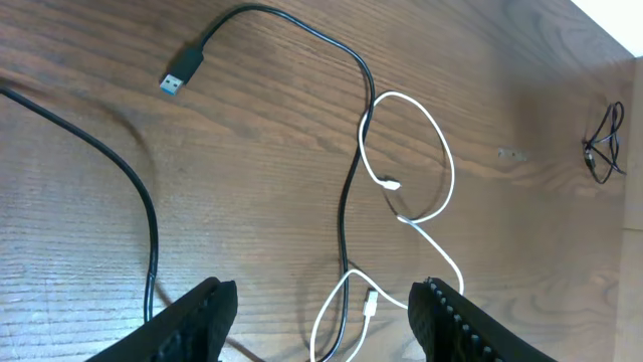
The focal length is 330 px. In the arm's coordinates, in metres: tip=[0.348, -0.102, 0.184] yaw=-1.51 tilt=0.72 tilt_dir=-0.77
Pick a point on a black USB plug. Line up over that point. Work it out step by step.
Black USB plug: at (186, 63)
Going straight down, the gripper lands at: (187, 224)
Error right in the picture ≈ -0.004 m
Error up in the picture ≈ 0.125 m
Picture right, in the arm's axes = (cos(yaw), sin(yaw)) = (cos(-1.51), sin(-1.51)) = (0.061, -0.998)
Picture up, in the arm's axes = (-sin(yaw), cos(yaw)) = (0.998, 0.061)
Move = error right * picture right + error up * picture up = -0.004 * (0.061, -0.998) + 0.125 * (0.998, 0.061) = (0.125, 0.012) m
Target = tip + move = (0.348, -0.102) + (0.125, 0.012) = (0.473, -0.090) m
Length of the move = sqrt(0.125^2 + 0.012^2) = 0.126 m
Lined up to begin with (within 0.02 m)? 0.126 >= 0.02, so no
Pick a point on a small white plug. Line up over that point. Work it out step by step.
Small white plug: at (372, 300)
Going straight down, the gripper lands at: (187, 224)
Error right in the picture ≈ 0.192 m
Error up in the picture ≈ -0.094 m
Picture right, in the arm's axes = (cos(yaw), sin(yaw)) = (cos(-1.51), sin(-1.51)) = (0.061, -0.998)
Picture up, in the arm's axes = (-sin(yaw), cos(yaw)) = (0.998, 0.061)
Move = error right * picture right + error up * picture up = 0.192 * (0.061, -0.998) + (-0.094) * (0.998, 0.061) = (-0.082, -0.197) m
Target = tip + move = (0.348, -0.102) + (-0.082, -0.197) = (0.266, -0.299) m
Length of the move = sqrt((-0.082)^2 + (-0.197)^2) = 0.213 m
Lined up to begin with (within 0.02 m)? 0.213 >= 0.02, so no
